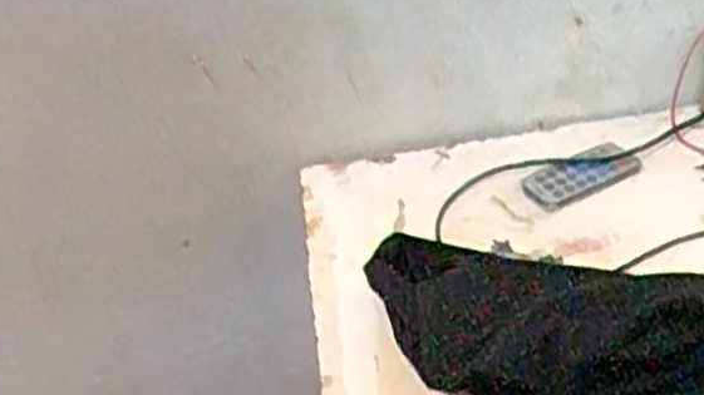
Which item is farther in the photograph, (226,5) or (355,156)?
(355,156)

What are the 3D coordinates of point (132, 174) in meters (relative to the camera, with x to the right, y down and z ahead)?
(-0.152, -0.016, 0.654)

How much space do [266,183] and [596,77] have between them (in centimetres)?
26.5

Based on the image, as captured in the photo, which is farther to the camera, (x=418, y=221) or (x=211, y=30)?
(x=418, y=221)

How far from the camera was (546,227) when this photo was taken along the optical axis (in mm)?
589

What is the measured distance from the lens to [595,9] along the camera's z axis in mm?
637

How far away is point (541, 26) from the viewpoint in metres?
0.644

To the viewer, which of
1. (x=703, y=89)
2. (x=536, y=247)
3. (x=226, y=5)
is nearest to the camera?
(x=226, y=5)

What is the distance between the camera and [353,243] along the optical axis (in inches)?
24.21

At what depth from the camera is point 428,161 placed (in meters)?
0.656

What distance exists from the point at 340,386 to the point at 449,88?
0.252 metres

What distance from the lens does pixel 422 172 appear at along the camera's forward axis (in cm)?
65.1

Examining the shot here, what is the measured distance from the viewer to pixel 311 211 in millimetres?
649

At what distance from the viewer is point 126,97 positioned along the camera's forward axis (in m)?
0.571

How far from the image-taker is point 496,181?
627 mm

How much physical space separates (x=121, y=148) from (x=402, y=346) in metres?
0.242

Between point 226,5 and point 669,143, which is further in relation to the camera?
point 669,143

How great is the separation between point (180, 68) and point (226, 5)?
4.25 inches

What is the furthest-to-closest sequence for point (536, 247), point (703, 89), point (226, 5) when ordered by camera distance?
point (703, 89)
point (536, 247)
point (226, 5)

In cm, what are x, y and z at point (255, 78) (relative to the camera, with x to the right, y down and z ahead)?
(-6.3, -7.8, 60.7)

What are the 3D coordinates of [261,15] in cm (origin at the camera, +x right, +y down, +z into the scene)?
(-5.3, -10.8, 54.6)

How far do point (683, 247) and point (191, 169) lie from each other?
1.132 feet

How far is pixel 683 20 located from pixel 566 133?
4.71 inches
